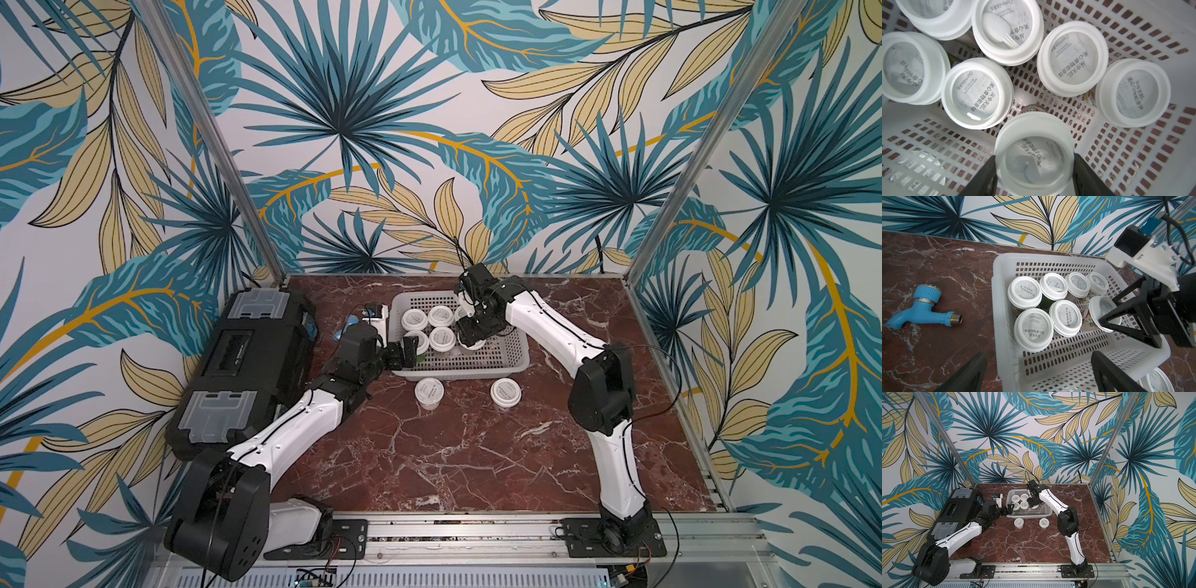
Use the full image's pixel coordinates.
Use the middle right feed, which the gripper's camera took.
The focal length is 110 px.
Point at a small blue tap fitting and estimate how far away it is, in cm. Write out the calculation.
Location: (922, 309)
Opposite edges: (921, 284), (924, 323)
Size in the image = √((924 − 921)² + (323 − 284)²) = 39 px
Actual size ≈ 7.1 cm
Distance from the camera = focal length × actual size / size in the image = 110 × 7.1 / 39 = 20.0 cm
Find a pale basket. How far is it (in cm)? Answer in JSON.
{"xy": [999, 298], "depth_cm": 17.8}
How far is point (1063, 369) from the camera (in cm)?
24.2
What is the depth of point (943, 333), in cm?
21.8
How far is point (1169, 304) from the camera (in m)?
0.125
